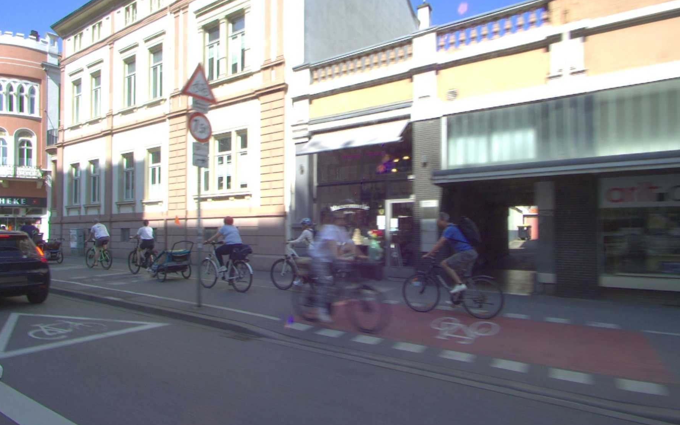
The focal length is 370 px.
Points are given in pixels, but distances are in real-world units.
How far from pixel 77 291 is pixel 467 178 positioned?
935 centimetres

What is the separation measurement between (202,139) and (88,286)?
527 centimetres

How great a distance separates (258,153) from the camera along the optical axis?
13.1 m

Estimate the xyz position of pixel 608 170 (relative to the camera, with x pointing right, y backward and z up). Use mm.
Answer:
(4956, -7011, 736)

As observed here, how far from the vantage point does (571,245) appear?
8.02 metres

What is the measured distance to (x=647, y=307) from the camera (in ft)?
23.9

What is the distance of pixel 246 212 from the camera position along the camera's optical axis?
43.3 ft

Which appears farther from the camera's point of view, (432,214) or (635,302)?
(432,214)

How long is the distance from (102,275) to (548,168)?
1234 cm

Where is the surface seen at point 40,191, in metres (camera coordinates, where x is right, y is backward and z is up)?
(-23.67, -29.17, 1.59)

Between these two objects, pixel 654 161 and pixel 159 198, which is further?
pixel 159 198

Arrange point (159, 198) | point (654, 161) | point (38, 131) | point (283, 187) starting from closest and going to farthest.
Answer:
point (654, 161), point (283, 187), point (159, 198), point (38, 131)

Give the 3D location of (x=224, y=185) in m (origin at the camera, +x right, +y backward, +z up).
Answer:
(-4.33, -13.97, 0.98)

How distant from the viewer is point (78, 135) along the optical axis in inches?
781

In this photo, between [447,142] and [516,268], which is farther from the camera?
[516,268]

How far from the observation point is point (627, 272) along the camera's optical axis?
7.73 m

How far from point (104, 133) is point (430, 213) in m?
16.6

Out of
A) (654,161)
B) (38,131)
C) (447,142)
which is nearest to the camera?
(654,161)

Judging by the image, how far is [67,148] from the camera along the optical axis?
66.6 ft

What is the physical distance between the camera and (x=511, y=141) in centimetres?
898

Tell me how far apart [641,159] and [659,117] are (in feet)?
7.26

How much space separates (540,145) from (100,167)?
19.1 meters

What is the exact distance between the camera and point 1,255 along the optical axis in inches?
276
